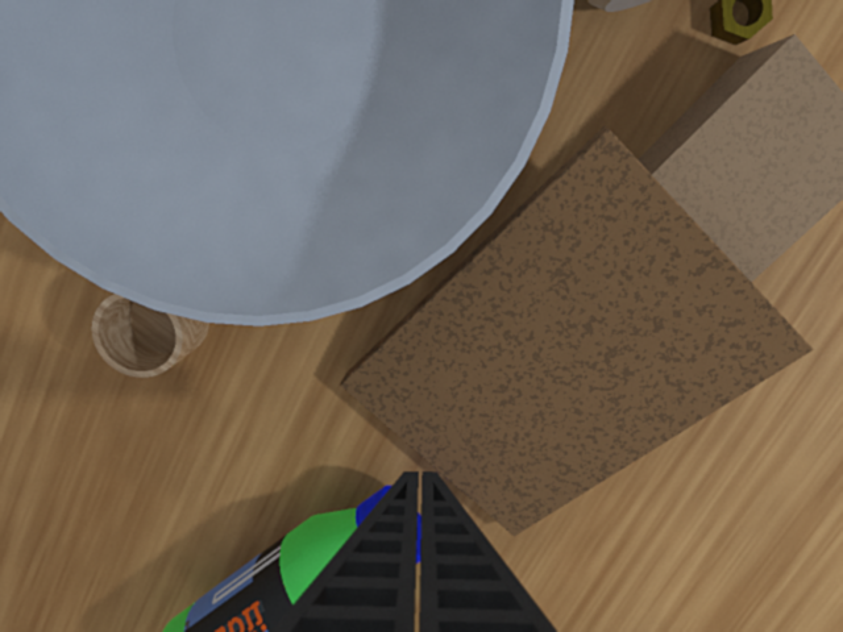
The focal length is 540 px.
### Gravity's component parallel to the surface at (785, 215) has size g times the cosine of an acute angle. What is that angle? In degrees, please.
90

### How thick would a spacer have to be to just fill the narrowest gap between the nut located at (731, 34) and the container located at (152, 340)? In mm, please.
208

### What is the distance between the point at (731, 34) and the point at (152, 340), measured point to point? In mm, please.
234

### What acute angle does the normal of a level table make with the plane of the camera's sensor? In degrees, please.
77

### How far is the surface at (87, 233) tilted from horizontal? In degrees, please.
65

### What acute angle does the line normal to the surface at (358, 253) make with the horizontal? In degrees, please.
38

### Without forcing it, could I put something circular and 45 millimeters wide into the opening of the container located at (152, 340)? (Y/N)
N

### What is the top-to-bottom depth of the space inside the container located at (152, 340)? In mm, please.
21

